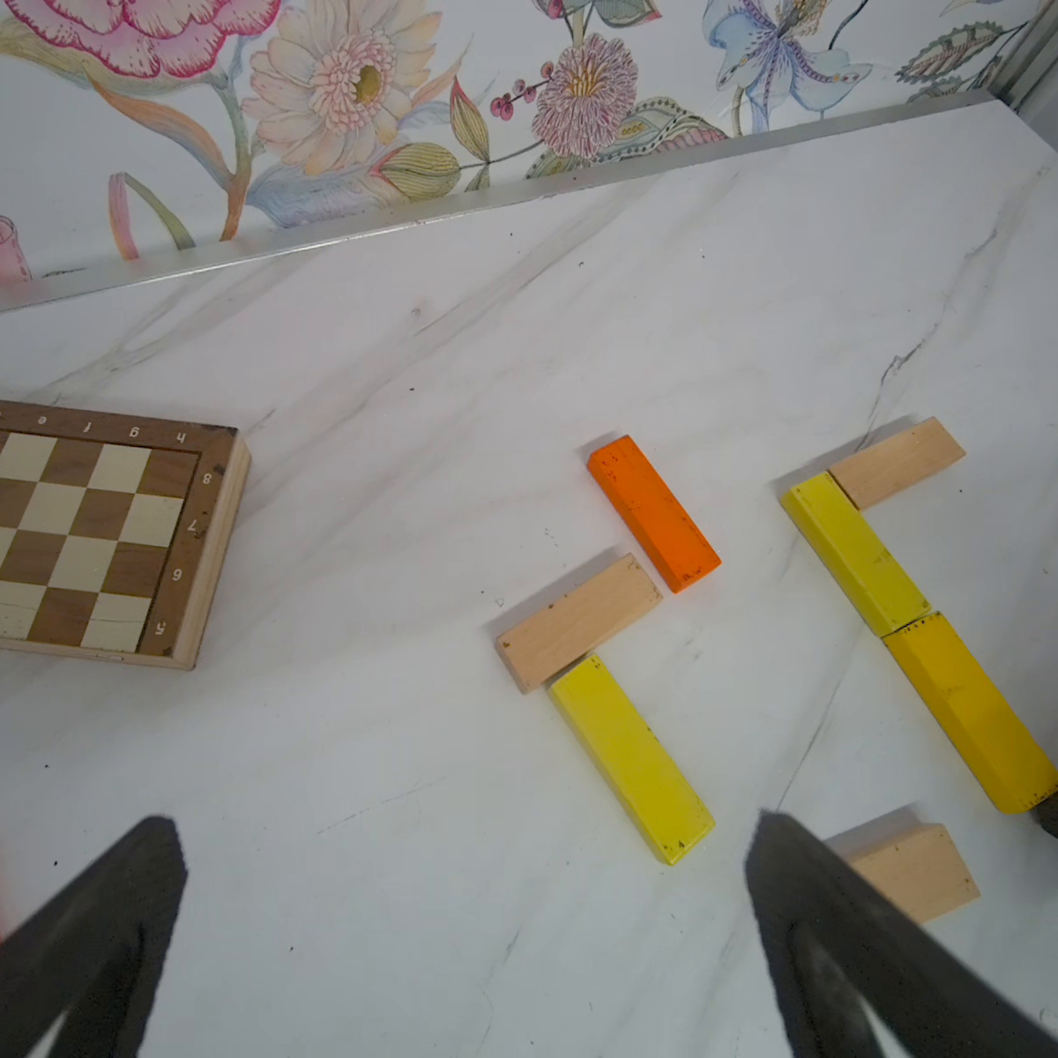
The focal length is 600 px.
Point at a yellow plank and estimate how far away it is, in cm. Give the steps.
Pixel: (666, 809)
Opposite edges: (605, 778), (658, 741)
Size in the image = √((658 − 605)² + (778 − 741)²) = 65 px
Real size ≈ 3.0 cm
Distance = focal length × real size ÷ size in the image = 600 × 3.0 ÷ 65 = 27.7 cm
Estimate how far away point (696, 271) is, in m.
0.437
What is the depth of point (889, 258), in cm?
45.2
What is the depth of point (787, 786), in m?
0.293
